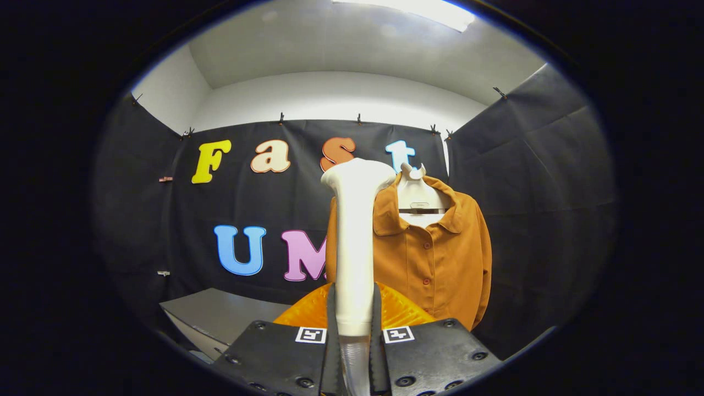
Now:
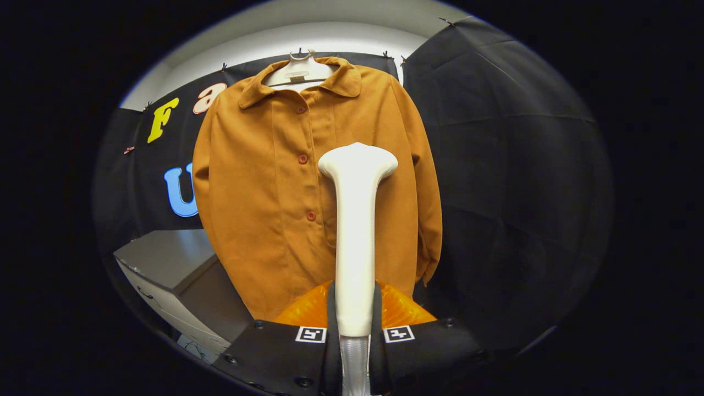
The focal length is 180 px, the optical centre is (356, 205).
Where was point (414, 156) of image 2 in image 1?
[484, 269]
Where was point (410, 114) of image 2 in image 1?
[485, 238]
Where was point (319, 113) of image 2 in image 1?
[439, 245]
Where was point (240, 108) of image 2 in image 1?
[375, 229]
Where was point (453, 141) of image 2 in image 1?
[493, 229]
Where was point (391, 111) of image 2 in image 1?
[477, 239]
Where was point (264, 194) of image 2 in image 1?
hidden
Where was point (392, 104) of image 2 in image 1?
[477, 232]
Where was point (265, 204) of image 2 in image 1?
hidden
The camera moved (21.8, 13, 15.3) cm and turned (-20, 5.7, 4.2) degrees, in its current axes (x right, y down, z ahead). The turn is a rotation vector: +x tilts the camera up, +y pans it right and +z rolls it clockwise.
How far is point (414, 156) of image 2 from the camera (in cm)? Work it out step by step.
Same point in image 1: (484, 269)
Lens distortion: too large to triangulate
Estimated depth ≈ 29.6 cm
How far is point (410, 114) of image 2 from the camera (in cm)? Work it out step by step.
Same point in image 1: (485, 238)
Lens distortion: too large to triangulate
Estimated depth ≈ 29.0 cm
